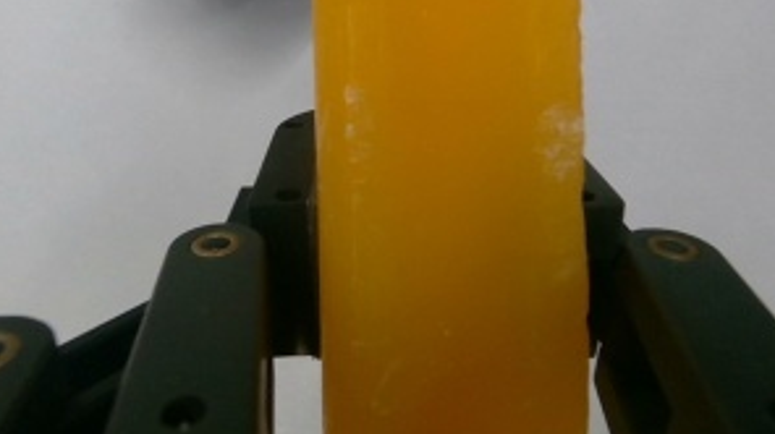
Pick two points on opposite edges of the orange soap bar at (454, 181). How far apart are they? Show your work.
Real size: about 3.4 cm
Opposite edges: (317, 184), (581, 179)
Size in pixels = sqrt((581 - 317)^2 + (184 - 179)^2) = 264 px
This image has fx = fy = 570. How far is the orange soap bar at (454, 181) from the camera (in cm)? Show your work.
Distance = focal length * real size / size in pixels = 570 * 3.4 / 264 = 7.3 cm
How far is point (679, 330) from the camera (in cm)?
6.1
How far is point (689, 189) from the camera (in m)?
0.222
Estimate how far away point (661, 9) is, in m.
0.237
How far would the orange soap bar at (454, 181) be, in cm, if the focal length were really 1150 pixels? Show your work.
Distance = focal length * real size / size in pixels = 1150 * 3.4 / 264 = 14.8 cm
